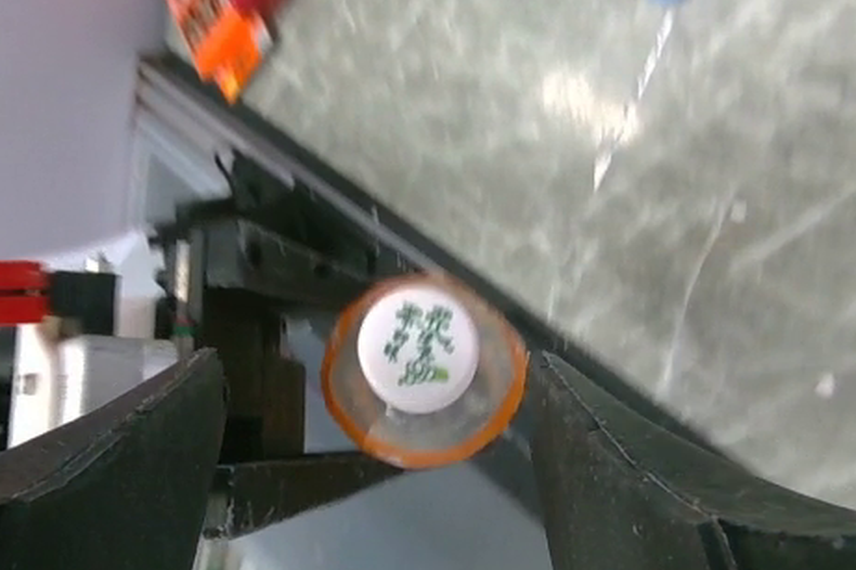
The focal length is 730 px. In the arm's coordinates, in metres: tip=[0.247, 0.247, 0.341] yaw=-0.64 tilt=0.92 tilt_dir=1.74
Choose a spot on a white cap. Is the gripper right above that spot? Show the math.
White cap: pixel (418, 338)
Where the gripper would land: (828, 182)
Error right in the picture ≈ -0.022 m
Error up in the picture ≈ -0.010 m
Picture right, in the arm's axes = (cos(yaw), sin(yaw)) = (cos(-0.64), sin(-0.64)) = (0.802, -0.597)
Picture up, in the arm's axes = (-sin(yaw), cos(yaw)) = (0.597, 0.802)
Move = error right * picture right + error up * picture up = -0.022 * (0.802, -0.597) + (-0.010) * (0.597, 0.802) = (-0.024, 0.005) m
Target = tip + move = (0.247, 0.247) + (-0.024, 0.005) = (0.223, 0.252) m
Distance to move = sqrt((-0.024)^2 + 0.005^2) = 0.025 m
Lined up (within 0.02 m)? 0.025 >= 0.02, so no
